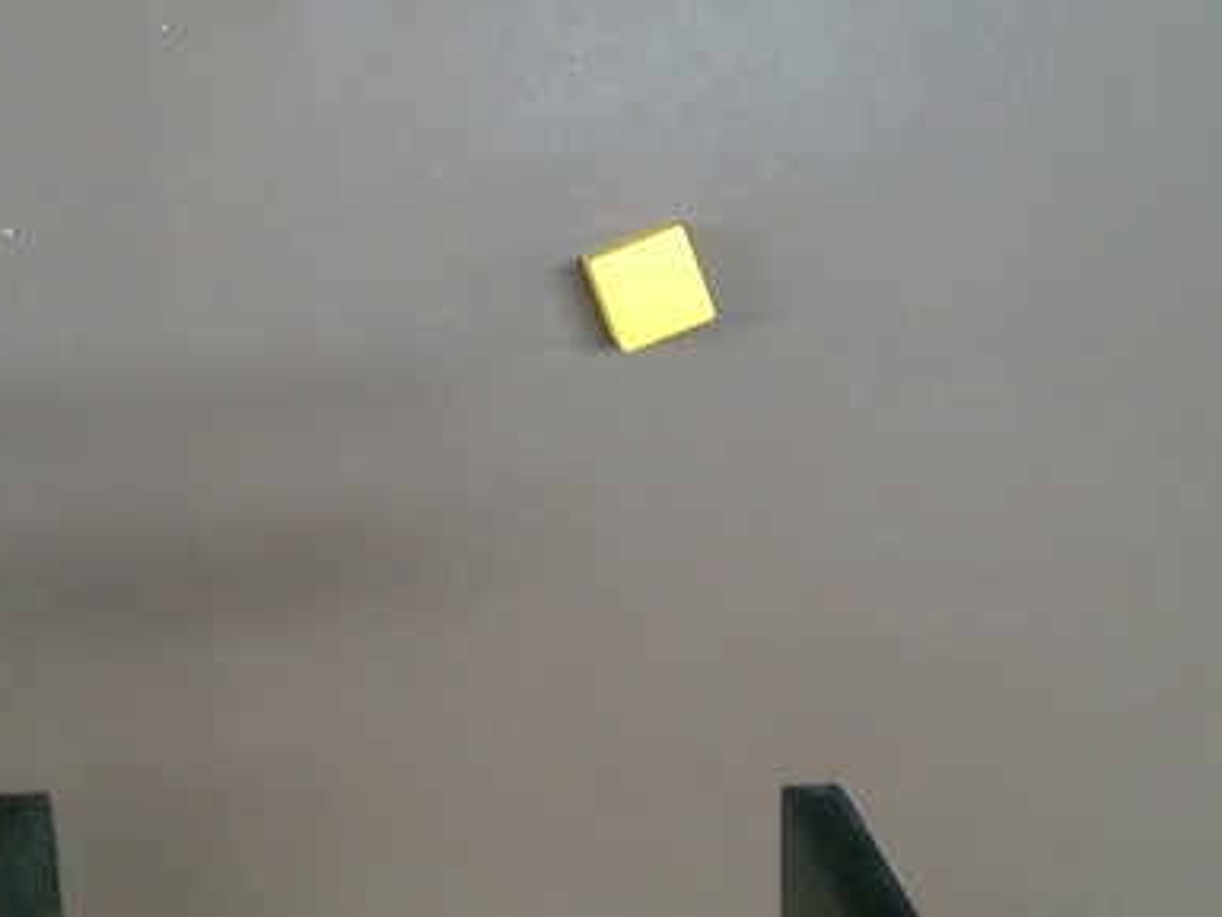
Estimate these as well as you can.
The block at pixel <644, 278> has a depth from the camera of 24 inches.
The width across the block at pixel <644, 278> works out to 2 inches.
